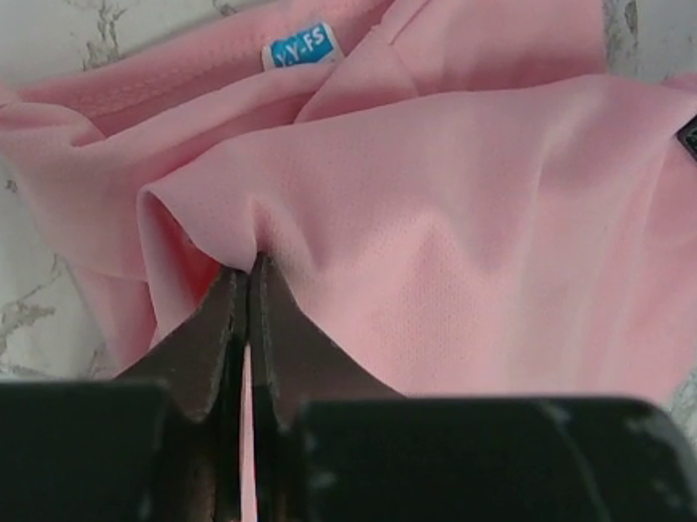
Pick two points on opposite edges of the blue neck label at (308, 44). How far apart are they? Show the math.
Physical size ≈ 2.4 cm
Edge pixels: (262, 51), (337, 40)
Apparent size = √((337 - 262)² + (51 - 40)²) = 76 px
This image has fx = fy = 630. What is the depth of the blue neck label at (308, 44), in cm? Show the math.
Distance from the camera = focal length × physical size / apparent size = 630 × 2.4 / 76 = 19.9 cm
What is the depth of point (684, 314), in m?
0.236
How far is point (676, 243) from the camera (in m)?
0.221
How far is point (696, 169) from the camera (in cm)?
20.8
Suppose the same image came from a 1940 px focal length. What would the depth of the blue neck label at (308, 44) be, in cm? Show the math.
Distance from the camera = focal length × physical size / apparent size = 1940 × 2.4 / 76 = 61.3 cm
